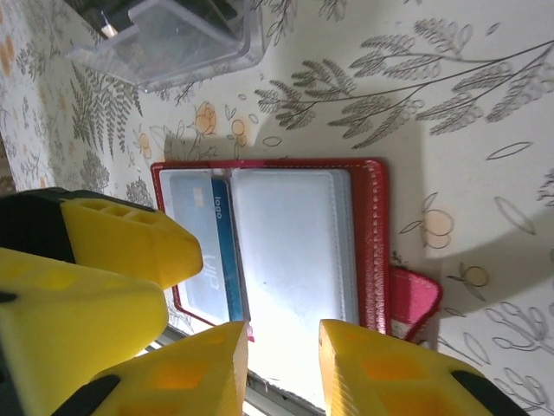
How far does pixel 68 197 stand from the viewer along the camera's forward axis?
15.0 centimetres

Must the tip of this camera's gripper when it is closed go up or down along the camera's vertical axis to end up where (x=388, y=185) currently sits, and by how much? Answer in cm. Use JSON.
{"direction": "up", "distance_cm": 4.3}

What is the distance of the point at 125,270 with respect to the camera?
0.146 meters

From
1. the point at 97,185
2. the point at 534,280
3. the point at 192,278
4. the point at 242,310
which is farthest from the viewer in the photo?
the point at 97,185

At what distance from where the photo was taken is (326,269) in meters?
0.136

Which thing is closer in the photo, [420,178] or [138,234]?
[420,178]

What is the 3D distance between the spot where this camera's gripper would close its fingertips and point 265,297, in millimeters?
75

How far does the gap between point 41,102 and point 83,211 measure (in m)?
0.309

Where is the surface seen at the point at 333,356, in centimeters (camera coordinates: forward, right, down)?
(7.3, 1.2, 3.2)

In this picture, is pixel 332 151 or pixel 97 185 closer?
pixel 332 151

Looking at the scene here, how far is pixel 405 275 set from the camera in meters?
0.121

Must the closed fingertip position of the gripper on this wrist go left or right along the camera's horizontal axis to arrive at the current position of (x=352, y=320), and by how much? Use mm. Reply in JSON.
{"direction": "right", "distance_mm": 28}

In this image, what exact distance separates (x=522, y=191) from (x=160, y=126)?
0.192 metres

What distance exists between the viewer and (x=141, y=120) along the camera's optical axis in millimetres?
227

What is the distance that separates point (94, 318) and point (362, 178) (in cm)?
9.4

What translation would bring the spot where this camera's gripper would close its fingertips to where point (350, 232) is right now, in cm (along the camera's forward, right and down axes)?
(3.5, 2.6, -2.6)

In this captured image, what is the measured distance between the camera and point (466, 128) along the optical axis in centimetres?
10.0

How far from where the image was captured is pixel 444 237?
0.112 metres

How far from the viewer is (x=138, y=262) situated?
145mm

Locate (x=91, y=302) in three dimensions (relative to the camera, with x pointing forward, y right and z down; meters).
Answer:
(0.086, -0.048, 0.024)

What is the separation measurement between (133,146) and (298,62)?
0.517ft

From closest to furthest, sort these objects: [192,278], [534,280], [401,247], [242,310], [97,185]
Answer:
[534,280], [401,247], [242,310], [192,278], [97,185]

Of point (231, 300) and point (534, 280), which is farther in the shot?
point (231, 300)

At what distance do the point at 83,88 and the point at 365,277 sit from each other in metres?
0.279

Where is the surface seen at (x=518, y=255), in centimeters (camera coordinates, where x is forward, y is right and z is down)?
(9.9, 7.0, 1.4)

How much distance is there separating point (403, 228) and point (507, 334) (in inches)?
1.78

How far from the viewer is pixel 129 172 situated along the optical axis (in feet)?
0.845
